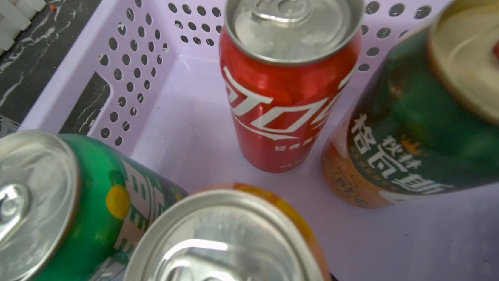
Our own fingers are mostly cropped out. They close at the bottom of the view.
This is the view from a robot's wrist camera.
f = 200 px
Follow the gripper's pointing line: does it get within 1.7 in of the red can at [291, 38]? No.
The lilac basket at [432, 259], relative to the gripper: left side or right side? Right.
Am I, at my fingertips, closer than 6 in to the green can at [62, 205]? Yes.
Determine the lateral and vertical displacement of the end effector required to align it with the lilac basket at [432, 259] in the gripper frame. Right: 5.5 in, then down: 1.4 in.
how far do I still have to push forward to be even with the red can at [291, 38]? ~1.2 in.
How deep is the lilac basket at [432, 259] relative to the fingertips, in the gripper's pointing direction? ~1.5 in.
